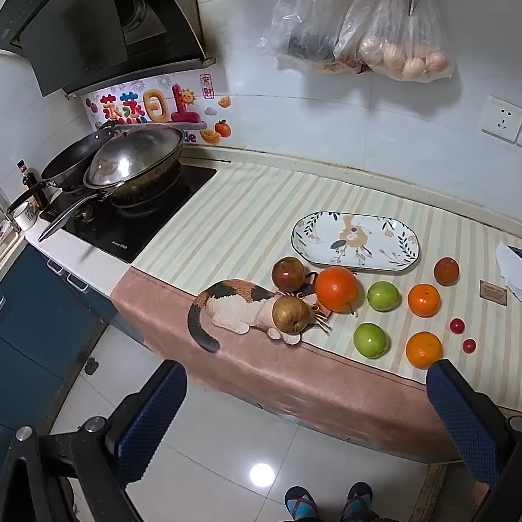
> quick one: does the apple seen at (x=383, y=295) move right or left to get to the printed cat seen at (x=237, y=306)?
left
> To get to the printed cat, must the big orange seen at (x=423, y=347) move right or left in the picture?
left
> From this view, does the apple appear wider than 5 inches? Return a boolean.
false
